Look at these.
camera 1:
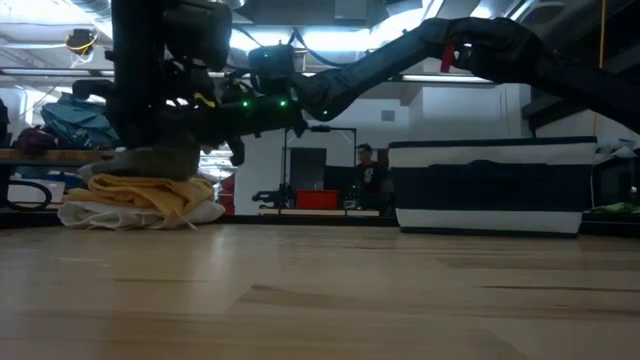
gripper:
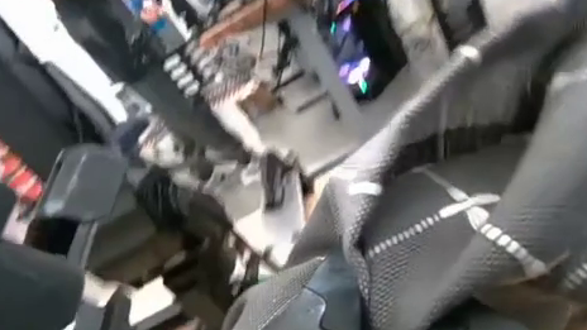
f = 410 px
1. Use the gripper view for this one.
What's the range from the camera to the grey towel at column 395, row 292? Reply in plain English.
I'd estimate 7.2 cm.
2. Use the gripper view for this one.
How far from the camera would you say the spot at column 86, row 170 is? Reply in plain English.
It's roughly 14.6 cm from the lens.
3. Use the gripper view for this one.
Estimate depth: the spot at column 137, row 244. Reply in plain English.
Looks like 27.9 cm.
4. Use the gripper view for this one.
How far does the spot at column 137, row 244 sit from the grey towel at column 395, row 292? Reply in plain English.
Just about 24.3 cm.
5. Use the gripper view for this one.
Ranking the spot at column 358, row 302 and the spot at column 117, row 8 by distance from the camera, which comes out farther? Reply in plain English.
the spot at column 117, row 8
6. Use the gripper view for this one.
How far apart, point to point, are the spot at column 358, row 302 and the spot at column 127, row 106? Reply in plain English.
Approximately 264.9 cm.
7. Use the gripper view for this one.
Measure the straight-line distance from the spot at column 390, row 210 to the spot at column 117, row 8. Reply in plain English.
Just about 185.7 cm.
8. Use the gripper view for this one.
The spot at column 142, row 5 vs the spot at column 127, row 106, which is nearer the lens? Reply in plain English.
The nearer one is the spot at column 142, row 5.
